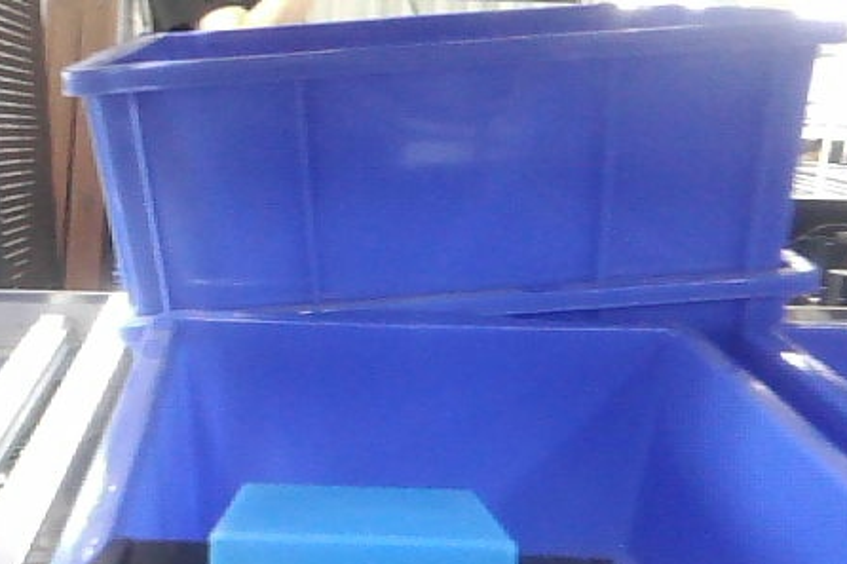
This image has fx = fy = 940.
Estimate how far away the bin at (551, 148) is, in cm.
58.0
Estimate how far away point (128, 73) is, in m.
0.556
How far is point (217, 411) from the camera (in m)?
0.612
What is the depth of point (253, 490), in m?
0.123
